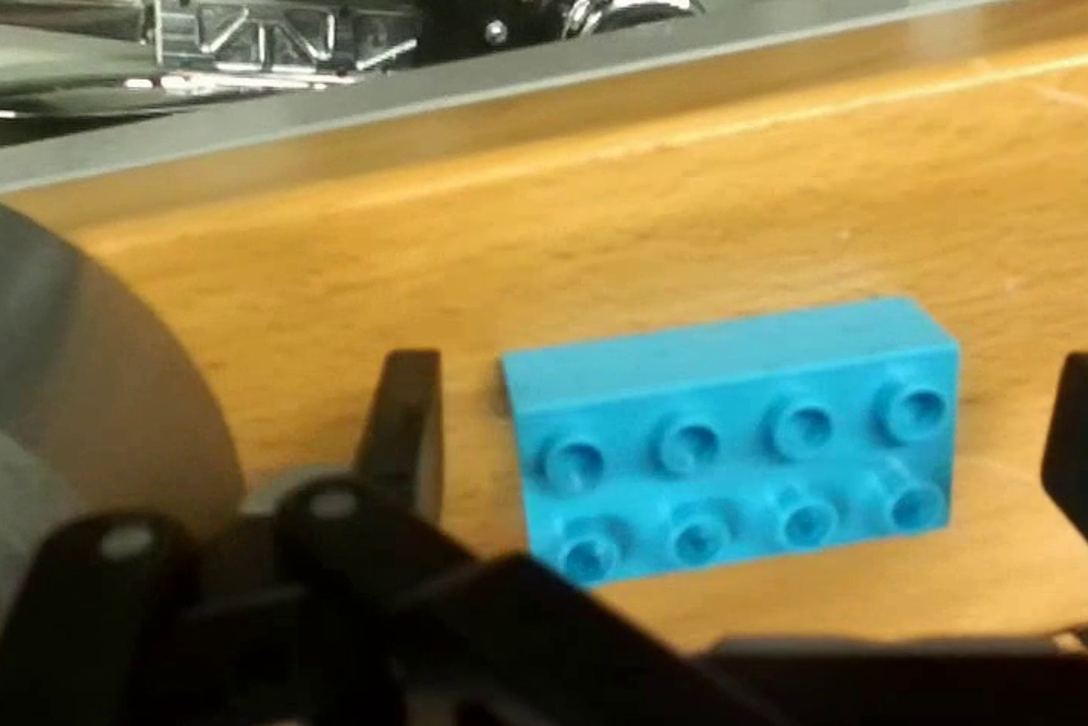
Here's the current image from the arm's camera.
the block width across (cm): 3.5
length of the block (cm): 6.3
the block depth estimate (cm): 16.0
